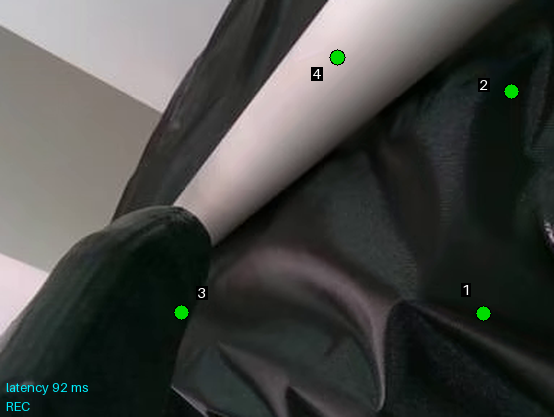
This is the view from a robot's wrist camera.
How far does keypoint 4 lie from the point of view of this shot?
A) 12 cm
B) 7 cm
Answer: A) 12 cm
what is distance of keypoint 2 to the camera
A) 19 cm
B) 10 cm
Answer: B) 10 cm
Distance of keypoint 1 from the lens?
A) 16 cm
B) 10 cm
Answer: B) 10 cm
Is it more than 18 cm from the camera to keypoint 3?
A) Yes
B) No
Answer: B) No
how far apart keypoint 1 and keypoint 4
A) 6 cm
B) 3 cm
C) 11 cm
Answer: A) 6 cm
